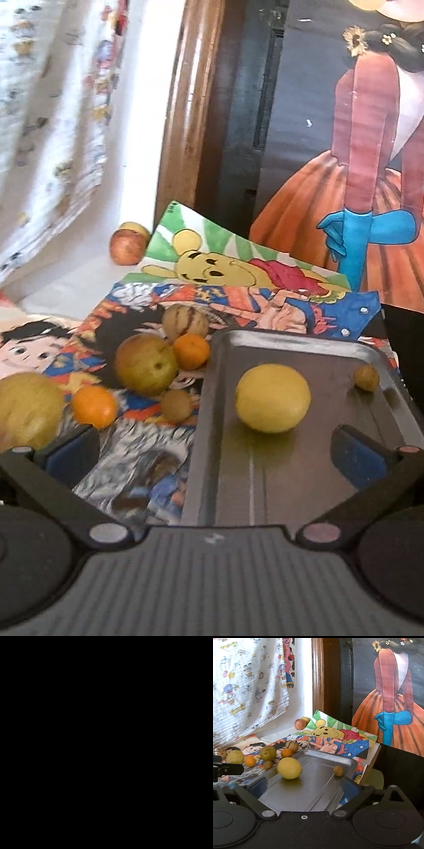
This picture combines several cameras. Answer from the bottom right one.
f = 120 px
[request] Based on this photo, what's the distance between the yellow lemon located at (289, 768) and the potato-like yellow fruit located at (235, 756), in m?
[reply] 0.182 m
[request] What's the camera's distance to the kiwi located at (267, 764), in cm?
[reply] 34.3 cm
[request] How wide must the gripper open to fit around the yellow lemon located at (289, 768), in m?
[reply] 0.060 m
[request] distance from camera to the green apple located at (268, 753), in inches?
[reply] 14.0 in
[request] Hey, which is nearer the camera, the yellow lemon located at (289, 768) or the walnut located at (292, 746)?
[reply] The yellow lemon
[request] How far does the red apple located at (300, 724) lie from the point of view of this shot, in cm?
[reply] 65.5 cm
